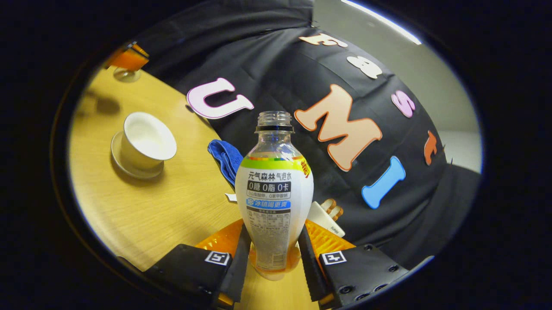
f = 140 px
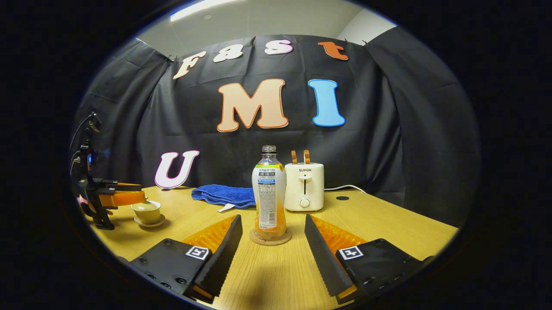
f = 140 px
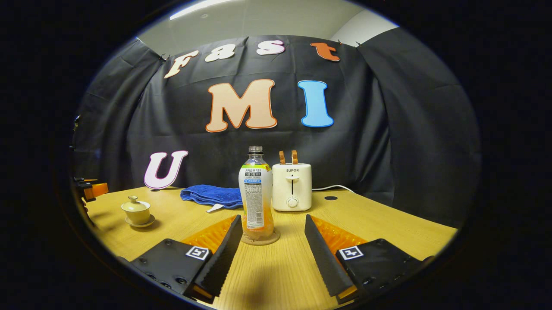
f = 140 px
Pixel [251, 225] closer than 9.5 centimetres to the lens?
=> no
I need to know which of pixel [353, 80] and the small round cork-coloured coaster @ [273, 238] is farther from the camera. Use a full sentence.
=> In terms of distance to the camera, between pixel [353, 80] and the small round cork-coloured coaster @ [273, 238] the larger belongs to pixel [353, 80].
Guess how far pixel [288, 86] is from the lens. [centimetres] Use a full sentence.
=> The distance between the lens and pixel [288, 86] is 66.9 centimetres.
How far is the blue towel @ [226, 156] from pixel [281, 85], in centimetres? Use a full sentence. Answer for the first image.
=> In the real scene, the blue towel @ [226, 156] and pixel [281, 85] are separated by 52.5 centimetres, point to point.
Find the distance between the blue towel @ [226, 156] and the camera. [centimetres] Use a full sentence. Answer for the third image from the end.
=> The estimated depth of the blue towel @ [226, 156] from the camera is 40.9 centimetres.
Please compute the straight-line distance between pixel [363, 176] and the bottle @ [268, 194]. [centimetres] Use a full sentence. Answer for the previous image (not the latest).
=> The distance from pixel [363, 176] to the bottle @ [268, 194] is 60.0 centimetres.
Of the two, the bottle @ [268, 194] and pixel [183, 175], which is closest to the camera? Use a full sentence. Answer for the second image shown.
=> Of the bottle @ [268, 194] and pixel [183, 175], the shallower in depth is the bottle @ [268, 194].
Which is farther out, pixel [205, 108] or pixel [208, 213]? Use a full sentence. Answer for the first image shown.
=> Given pixel [205, 108] and pixel [208, 213], the farther one from the lens is pixel [205, 108].
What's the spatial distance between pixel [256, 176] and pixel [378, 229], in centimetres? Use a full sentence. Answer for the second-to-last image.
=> The estimated distance from pixel [378, 229] to pixel [256, 176] is 32.0 centimetres.
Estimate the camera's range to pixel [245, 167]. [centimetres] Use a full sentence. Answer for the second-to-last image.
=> Pixel [245, 167] sits 72.5 centimetres from the camera.
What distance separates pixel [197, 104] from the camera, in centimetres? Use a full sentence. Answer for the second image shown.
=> Pixel [197, 104] sits 72.3 centimetres from the camera.
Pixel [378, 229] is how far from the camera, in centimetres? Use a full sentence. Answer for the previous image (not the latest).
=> Pixel [378, 229] lies at roughly 21.9 centimetres from the camera.
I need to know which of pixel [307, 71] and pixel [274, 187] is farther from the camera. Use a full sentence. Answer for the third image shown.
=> Depth comparison of pixel [307, 71] and pixel [274, 187]: the farther is pixel [307, 71].
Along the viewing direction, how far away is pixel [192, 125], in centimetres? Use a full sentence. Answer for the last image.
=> The camera sees pixel [192, 125] at a depth of 69.1 centimetres.
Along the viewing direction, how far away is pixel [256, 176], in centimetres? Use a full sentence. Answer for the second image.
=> Pixel [256, 176] appears at a camera distance of 23.1 centimetres.
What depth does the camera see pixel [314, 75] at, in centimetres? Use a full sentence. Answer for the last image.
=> Pixel [314, 75] has a depth from the camera of 65.9 centimetres.
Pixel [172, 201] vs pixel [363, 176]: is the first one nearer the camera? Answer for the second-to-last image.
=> yes
